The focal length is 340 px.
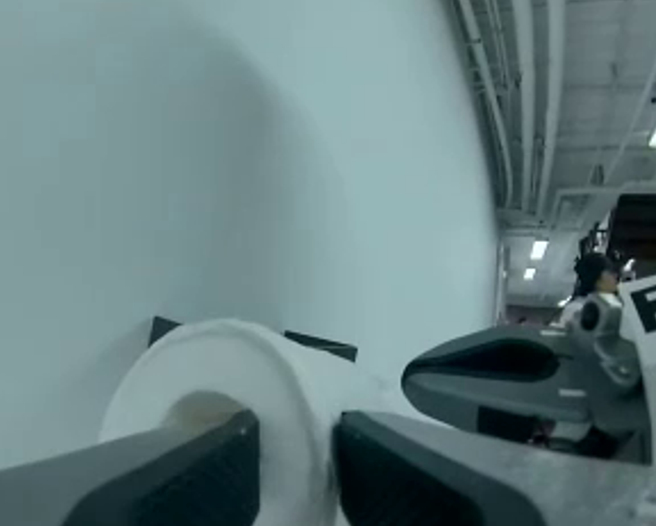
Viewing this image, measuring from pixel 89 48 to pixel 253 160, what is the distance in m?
0.179

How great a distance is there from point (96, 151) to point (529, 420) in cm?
30.5

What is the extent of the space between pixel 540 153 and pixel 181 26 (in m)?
3.127

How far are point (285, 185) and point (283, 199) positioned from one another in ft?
0.054

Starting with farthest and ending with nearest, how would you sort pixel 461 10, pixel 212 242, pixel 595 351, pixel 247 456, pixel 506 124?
pixel 506 124
pixel 461 10
pixel 212 242
pixel 595 351
pixel 247 456

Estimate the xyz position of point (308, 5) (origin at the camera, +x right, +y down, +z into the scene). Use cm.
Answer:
(-1.8, -35.0, 39.6)

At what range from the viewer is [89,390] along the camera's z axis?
0.634 ft

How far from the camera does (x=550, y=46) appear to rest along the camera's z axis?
1444mm

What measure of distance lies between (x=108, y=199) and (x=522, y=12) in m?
1.860

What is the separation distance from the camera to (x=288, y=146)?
14.63 inches

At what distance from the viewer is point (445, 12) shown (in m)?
1.392

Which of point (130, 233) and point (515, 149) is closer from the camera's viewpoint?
point (130, 233)

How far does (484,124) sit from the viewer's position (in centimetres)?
247.0

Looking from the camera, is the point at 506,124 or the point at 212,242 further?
the point at 506,124

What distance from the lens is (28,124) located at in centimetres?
14.6

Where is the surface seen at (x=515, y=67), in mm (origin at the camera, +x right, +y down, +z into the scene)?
(1126, -1111, 1730)

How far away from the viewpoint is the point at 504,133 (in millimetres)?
2373

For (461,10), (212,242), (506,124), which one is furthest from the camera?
(506,124)

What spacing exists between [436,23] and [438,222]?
2.711ft

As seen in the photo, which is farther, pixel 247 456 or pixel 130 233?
pixel 130 233

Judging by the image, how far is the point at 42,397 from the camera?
16.5cm

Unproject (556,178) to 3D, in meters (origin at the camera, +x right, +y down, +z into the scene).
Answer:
(2.450, -0.846, 3.315)

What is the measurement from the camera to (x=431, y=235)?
0.993 m
